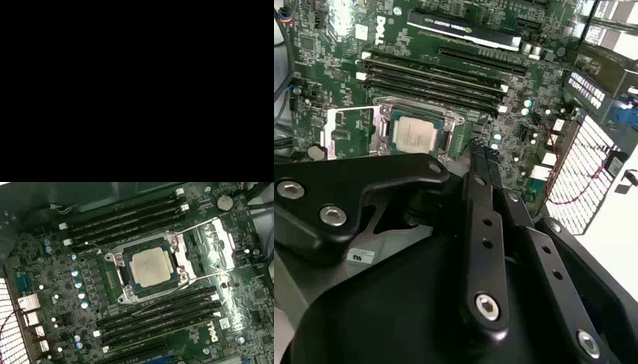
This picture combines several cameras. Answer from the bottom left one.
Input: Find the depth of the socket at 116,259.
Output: 358 millimeters
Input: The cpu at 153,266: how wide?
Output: 47 millimeters
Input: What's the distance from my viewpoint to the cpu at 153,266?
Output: 356 millimeters
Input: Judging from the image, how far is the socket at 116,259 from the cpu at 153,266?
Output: 47 millimeters
